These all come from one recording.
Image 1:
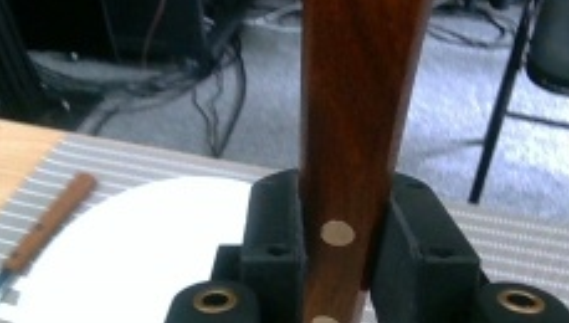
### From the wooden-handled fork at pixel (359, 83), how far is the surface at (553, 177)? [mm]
1421

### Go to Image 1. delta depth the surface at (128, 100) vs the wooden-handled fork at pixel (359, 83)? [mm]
1574

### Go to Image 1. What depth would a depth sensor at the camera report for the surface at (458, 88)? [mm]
1633

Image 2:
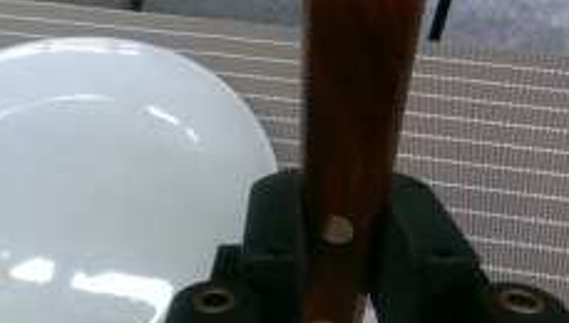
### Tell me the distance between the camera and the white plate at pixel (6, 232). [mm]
230

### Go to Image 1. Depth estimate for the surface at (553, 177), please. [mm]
1335

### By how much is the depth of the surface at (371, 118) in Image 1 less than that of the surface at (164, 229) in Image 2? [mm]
153

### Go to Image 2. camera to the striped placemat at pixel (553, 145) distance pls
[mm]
255

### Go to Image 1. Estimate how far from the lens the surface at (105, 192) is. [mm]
436

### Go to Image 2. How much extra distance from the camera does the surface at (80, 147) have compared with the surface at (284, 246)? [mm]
176

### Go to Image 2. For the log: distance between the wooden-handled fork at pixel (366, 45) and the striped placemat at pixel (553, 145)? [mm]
217

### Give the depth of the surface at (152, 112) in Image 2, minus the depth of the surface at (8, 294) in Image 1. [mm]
-98

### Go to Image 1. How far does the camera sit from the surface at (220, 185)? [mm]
414

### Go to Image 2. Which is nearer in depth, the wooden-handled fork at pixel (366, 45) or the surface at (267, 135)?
wooden-handled fork at pixel (366, 45)

